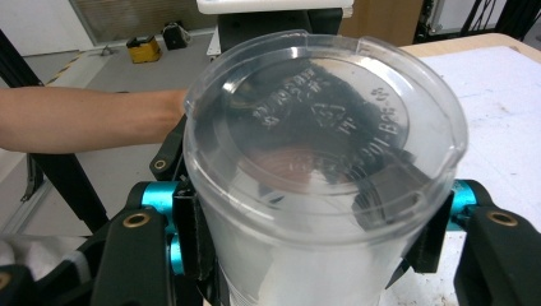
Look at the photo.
Operator: How far do you reckon the spot at pixel (31, 55) is from the spot at pixel (37, 91)?
[A] 282 cm [B] 196 cm
Robot: A
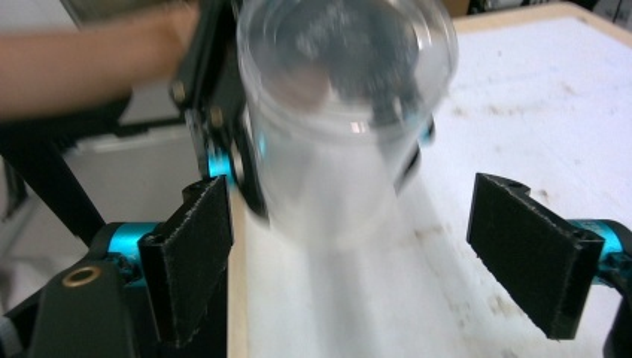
Operator: How far do you reckon the spot at pixel (535, 54) is from the spot at pixel (196, 285)?
[A] 76 cm [B] 51 cm
Robot: B
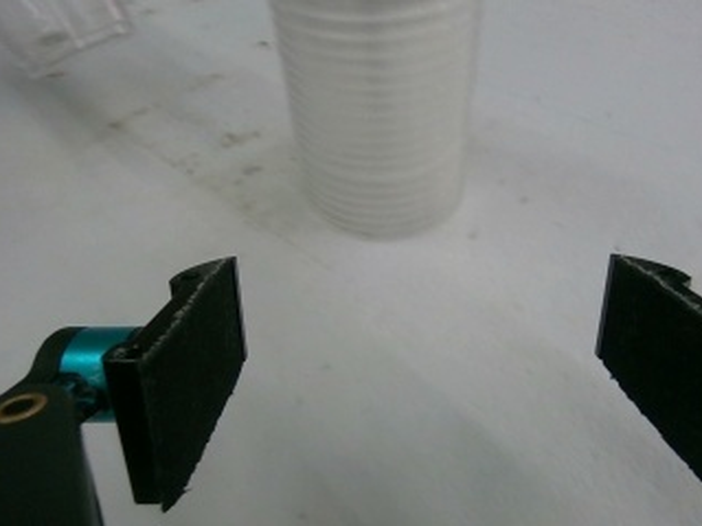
Operator: How far do you reckon the spot at pixel (391, 196) is from the spot at pixel (3, 502)?
[A] 32 cm [B] 15 cm [C] 69 cm
Robot: B
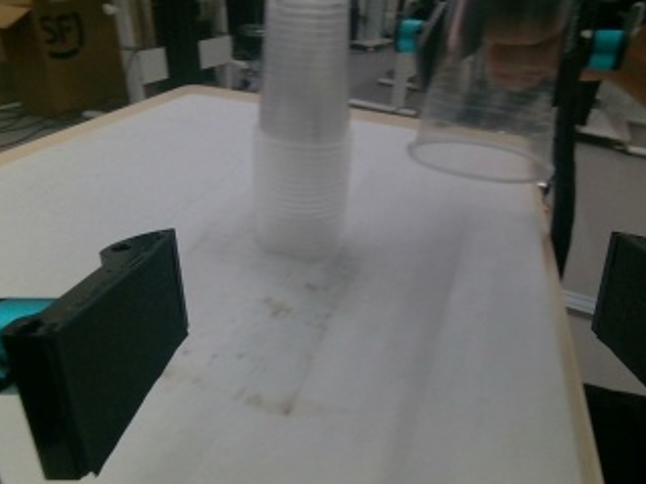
Operator: How far do you reckon the spot at pixel (289, 426) is from the spot at pixel (287, 396)?
Robot: 2 cm
